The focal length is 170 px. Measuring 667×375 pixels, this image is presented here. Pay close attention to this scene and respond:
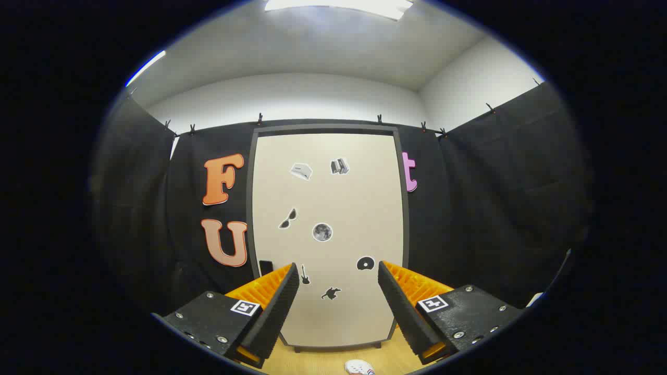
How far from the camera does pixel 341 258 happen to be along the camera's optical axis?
34.2cm

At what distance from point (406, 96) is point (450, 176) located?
139.3cm

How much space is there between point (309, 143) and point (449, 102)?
1.673m

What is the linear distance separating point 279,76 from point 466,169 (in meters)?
1.940

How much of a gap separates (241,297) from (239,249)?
2.885 feet

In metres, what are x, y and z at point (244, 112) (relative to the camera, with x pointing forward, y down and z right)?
(1.165, -0.824, -0.826)

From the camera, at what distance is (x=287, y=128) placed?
1.248ft

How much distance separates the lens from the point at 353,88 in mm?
1478

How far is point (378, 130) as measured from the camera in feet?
1.321

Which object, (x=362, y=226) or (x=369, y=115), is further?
(x=369, y=115)

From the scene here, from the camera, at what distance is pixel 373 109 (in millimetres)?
1483

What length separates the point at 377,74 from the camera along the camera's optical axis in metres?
1.469

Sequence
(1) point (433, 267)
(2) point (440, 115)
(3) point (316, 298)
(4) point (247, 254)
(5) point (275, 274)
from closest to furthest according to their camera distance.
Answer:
(5) point (275, 274)
(3) point (316, 298)
(4) point (247, 254)
(1) point (433, 267)
(2) point (440, 115)

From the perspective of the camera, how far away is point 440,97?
1.282 metres

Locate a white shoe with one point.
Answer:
(359, 367)

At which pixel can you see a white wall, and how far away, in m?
(292, 99), 1.297 m

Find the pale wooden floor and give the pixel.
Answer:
(318, 360)

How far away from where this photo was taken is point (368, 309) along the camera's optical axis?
12.84 inches

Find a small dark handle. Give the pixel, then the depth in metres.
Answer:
(266, 267), 0.320 metres

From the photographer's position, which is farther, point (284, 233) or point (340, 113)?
point (340, 113)

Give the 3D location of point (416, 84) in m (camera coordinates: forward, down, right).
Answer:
(1.541, -1.586, 0.973)

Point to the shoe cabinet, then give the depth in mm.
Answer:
[328,235], 347 mm

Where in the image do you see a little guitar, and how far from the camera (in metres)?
(304, 277), 0.328 metres
